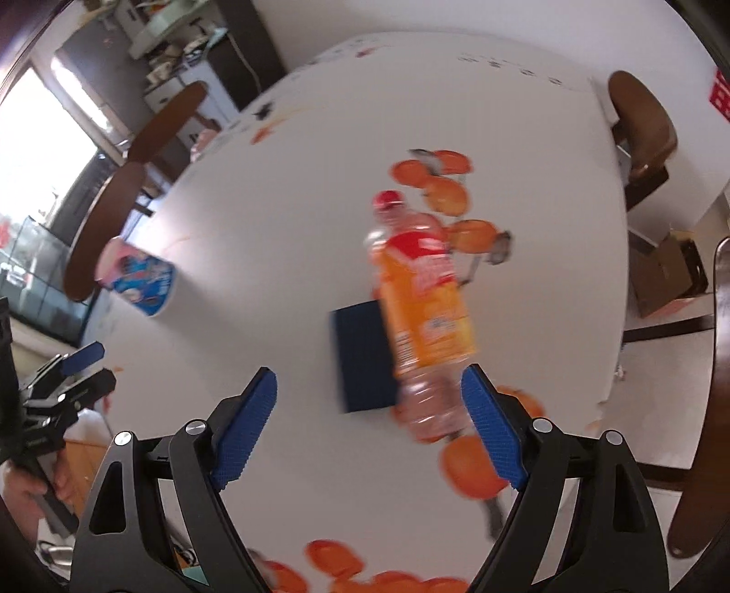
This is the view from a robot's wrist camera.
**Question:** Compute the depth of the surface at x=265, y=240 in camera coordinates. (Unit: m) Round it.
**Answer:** 0.31 m

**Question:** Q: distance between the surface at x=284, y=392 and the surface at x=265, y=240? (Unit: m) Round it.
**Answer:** 0.18 m

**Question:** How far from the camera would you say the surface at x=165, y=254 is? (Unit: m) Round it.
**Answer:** 0.36 m

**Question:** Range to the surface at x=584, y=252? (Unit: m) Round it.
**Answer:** 0.22 m

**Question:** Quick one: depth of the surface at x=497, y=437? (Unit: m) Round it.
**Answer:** 0.08 m

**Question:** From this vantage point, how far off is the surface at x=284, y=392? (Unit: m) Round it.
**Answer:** 0.24 m

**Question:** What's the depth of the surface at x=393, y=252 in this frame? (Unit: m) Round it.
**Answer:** 0.21 m

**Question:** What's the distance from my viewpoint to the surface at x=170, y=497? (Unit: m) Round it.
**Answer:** 0.22 m

